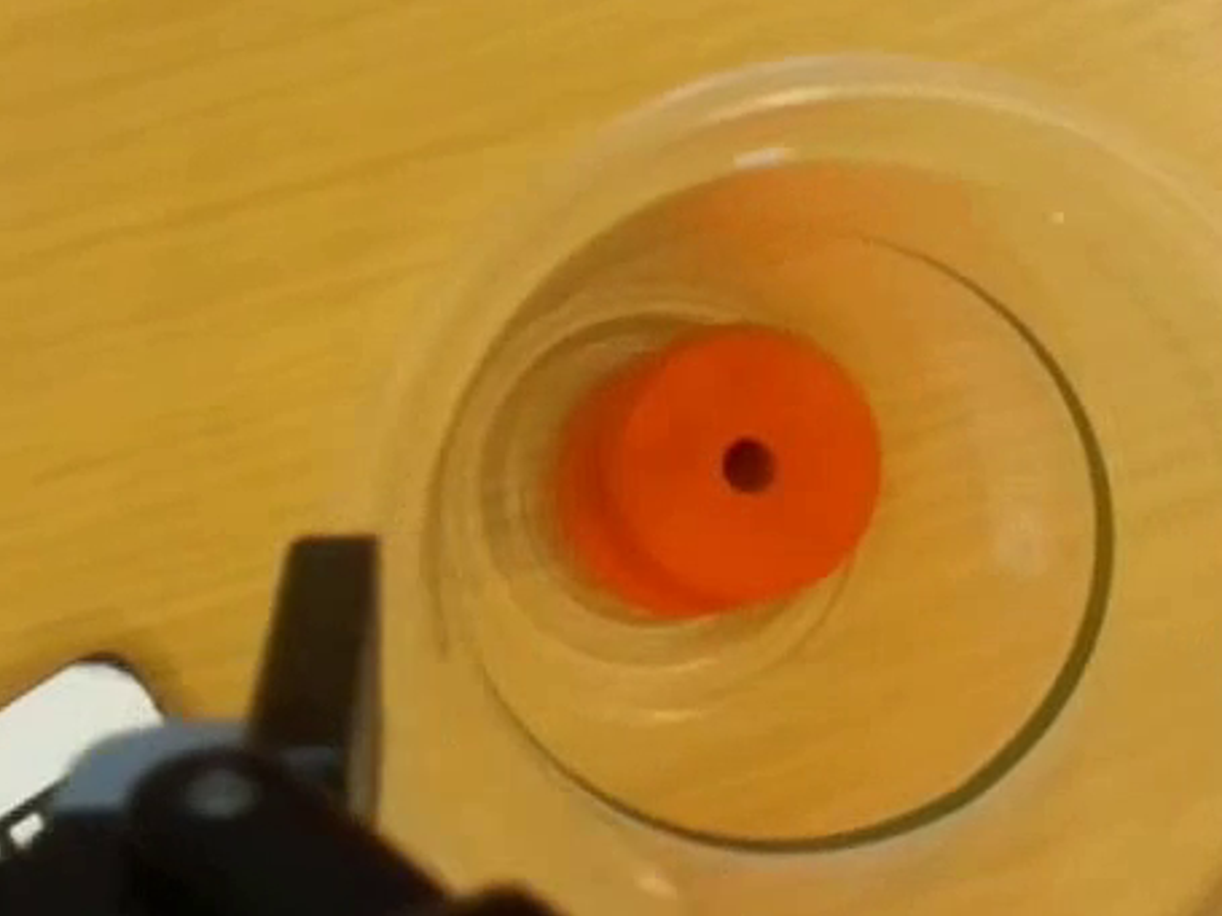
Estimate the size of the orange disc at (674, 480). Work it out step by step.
Actual size ≈ 4.5 cm
Edge pixels: (557, 510), (877, 430)
Size in the image = √((877 - 557)² + (510 - 430)²) = 330 px
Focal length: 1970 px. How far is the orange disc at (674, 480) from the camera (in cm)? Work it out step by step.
Depth = focal length × actual size / size in the image = 1970 × 4.5 / 330 = 26.9 cm
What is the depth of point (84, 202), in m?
0.270
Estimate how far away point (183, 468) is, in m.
0.272
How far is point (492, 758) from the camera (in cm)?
27.0
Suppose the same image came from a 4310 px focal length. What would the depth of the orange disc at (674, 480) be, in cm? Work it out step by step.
Depth = focal length × actual size / size in the image = 4310 × 4.5 / 330 = 58.8 cm
